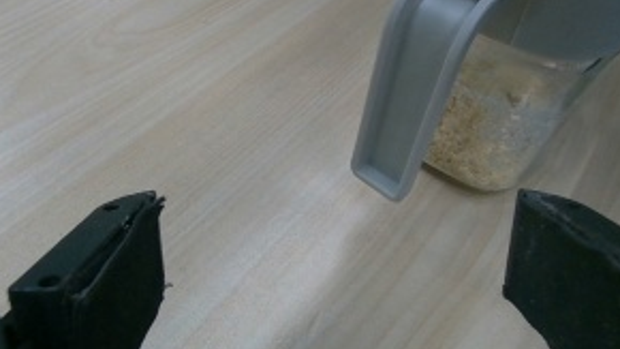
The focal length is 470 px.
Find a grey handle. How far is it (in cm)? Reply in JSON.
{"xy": [441, 3], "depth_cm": 11.8}
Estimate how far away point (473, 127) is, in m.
0.166
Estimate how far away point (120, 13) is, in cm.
25.9
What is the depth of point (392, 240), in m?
0.175
